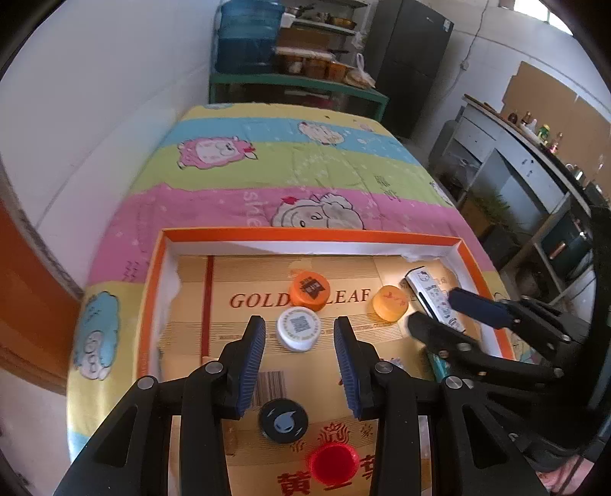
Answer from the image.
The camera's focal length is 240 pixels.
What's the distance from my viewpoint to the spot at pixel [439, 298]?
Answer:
19.2 centimeters
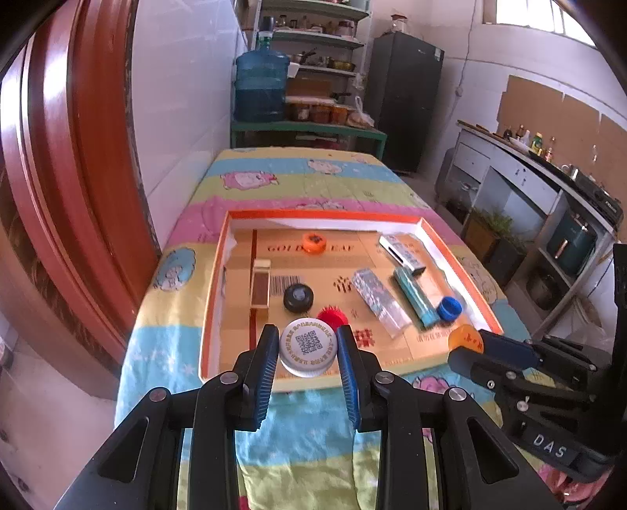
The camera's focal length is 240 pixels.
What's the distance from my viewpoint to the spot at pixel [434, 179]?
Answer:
214.6 centimeters
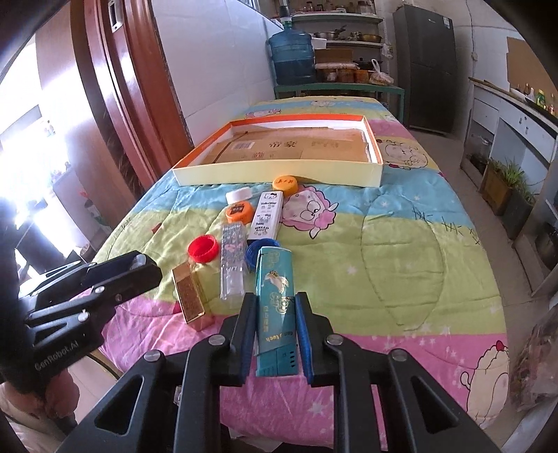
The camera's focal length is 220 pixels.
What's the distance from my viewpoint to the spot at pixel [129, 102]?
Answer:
29.3 centimeters
